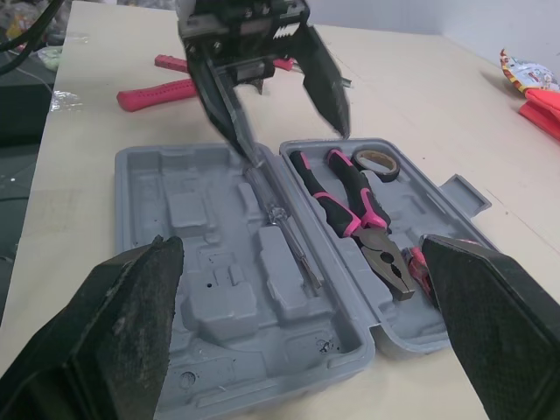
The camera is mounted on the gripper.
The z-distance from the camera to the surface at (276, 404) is 16.0cm.
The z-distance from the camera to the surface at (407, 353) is 17.8cm.
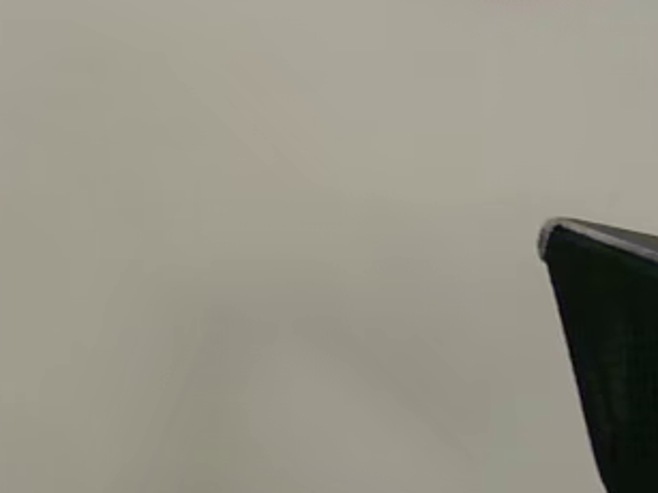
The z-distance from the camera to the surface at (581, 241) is 9.6cm.
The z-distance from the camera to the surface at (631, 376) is 8.4cm.
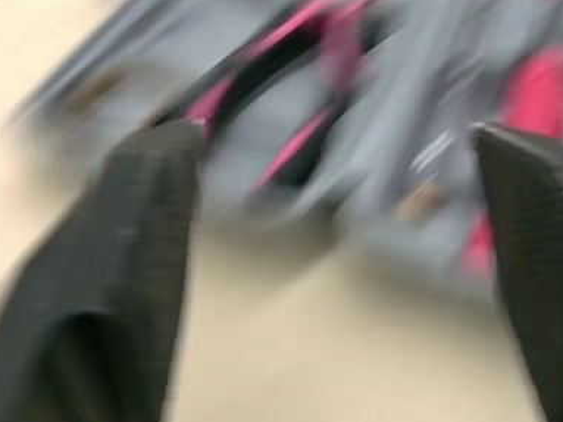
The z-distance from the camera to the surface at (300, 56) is 24.0cm.
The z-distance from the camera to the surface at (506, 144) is 8.5cm.
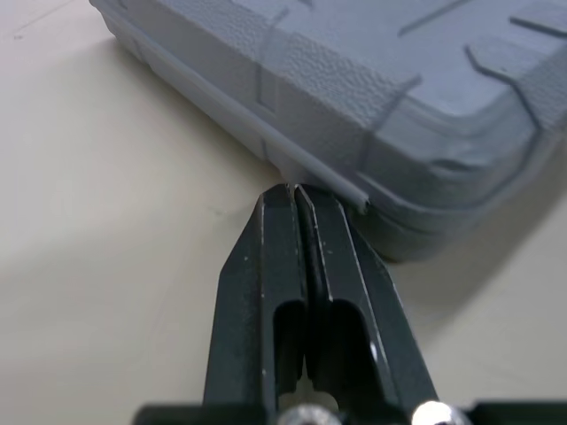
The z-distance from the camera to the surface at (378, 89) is 6.4cm.
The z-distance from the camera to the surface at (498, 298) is 8.8cm.
